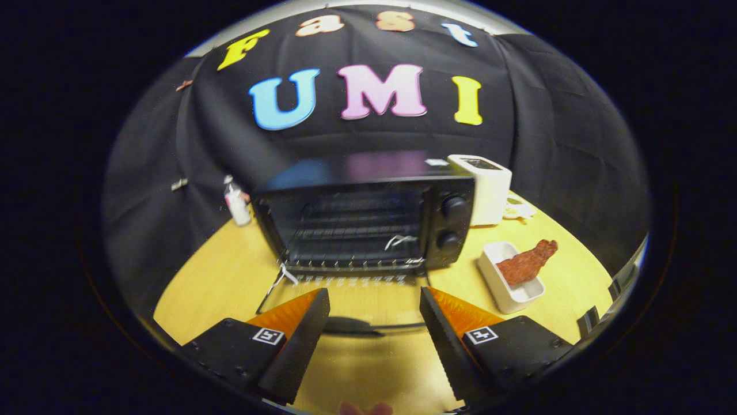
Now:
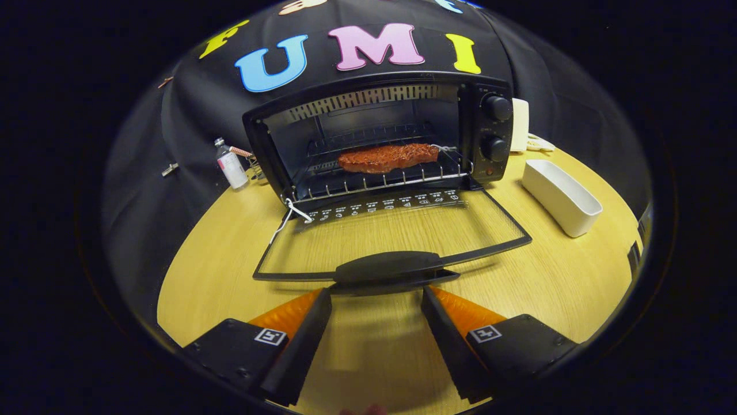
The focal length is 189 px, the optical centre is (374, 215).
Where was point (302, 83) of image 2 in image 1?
[309, 128]
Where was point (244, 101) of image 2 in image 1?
[255, 134]
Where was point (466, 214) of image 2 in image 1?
[413, 291]
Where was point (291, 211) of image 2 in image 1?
[284, 273]
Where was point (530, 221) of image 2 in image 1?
[469, 300]
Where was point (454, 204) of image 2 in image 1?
[407, 282]
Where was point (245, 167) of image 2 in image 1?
[249, 199]
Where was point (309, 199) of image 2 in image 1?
[297, 267]
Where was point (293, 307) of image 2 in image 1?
on the gripper
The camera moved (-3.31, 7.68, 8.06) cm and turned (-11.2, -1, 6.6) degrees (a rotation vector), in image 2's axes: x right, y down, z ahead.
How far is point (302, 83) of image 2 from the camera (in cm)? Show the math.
Same point in image 1: (309, 128)
Lens distortion: too large to triangulate
Depth by eye: about 49.4 cm
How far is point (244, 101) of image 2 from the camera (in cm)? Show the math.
Same point in image 1: (255, 134)
Lens distortion: too large to triangulate
Depth by eye: about 47.1 cm
